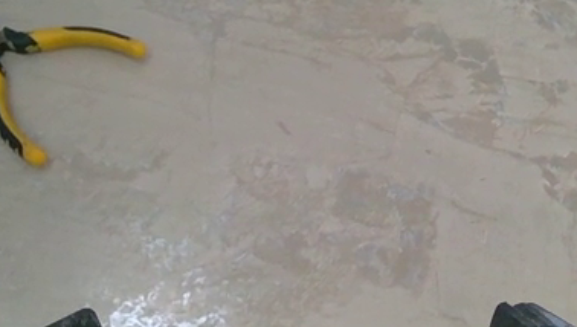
For this image, is the spot at 249,19 less than 30 cm away from the camera? Answer in JSON.
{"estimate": false}
For this image, is the spot at 92,158 less than 24 cm away from the camera? Answer in JSON.
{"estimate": false}
For this image, is the spot at 502,226 less than 90 cm away from the camera? Answer in JSON.
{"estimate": true}
For this image, is the spot at 518,29 less than 30 cm away from the camera? Answer in JSON.
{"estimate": false}
For this image, is the spot at 286,326 less than 20 cm away from the camera? Answer in JSON.
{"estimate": false}
For this image, is the spot at 289,93 less than 100 cm away from the camera? Answer in JSON.
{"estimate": true}
Depth of the spot at 283,265 from the viewer, in cm? Answer in JSON.
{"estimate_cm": 41.8}
Taking depth into account, what's the distance between the spot at 502,226 and the spot at 286,326, in cm? Answer in JSON.
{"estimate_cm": 16.7}
